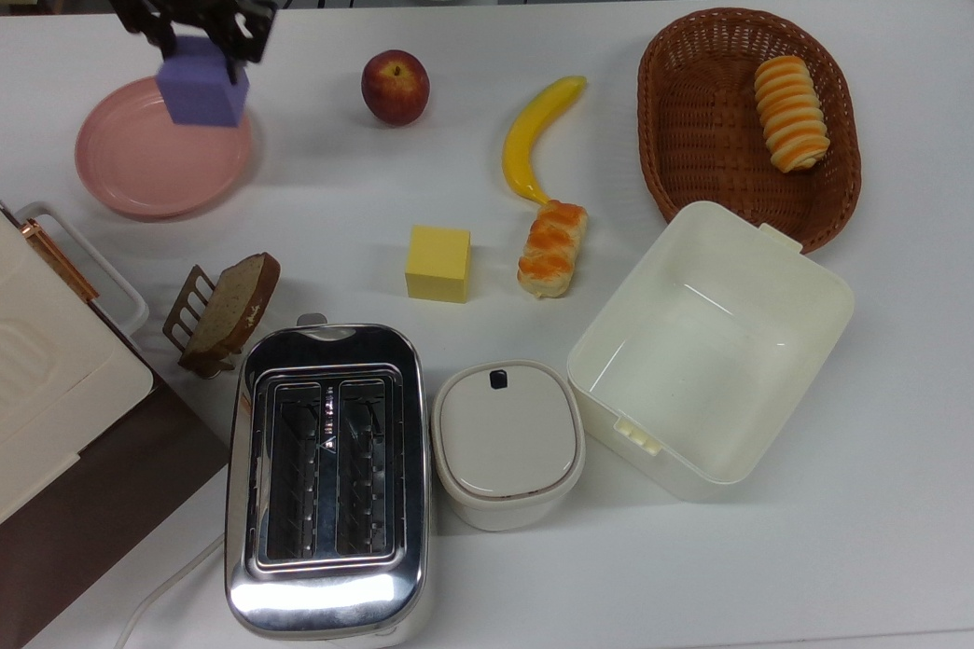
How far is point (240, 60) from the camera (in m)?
0.75
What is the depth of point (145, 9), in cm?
73.0
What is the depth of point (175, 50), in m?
0.78
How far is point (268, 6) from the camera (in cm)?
70.4
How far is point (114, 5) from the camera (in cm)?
69.8
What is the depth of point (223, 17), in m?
0.69
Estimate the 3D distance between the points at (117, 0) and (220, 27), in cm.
8.4
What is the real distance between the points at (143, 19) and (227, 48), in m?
0.08
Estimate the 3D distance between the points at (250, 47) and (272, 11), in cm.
3.8
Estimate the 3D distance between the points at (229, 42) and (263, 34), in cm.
3.8
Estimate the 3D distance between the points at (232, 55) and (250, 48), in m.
0.02
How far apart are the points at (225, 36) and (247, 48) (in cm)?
2.3
